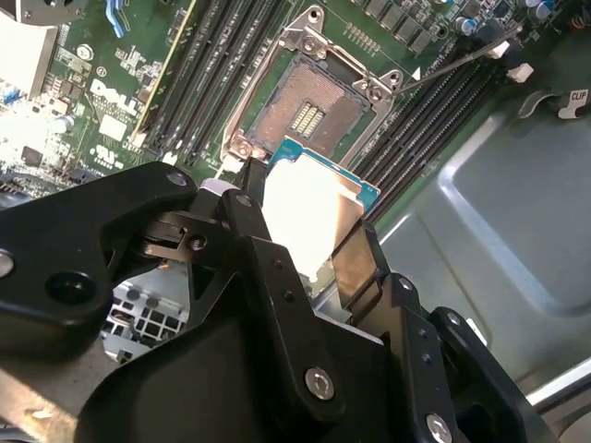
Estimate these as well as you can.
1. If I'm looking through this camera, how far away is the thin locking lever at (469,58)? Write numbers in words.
sixteen centimetres
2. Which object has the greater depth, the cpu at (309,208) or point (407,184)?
point (407,184)
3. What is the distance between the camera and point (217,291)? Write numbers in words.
ten centimetres
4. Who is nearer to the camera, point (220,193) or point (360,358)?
point (360,358)
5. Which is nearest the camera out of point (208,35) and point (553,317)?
point (553,317)
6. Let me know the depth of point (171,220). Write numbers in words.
ten centimetres
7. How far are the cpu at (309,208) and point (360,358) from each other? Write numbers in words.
seven centimetres
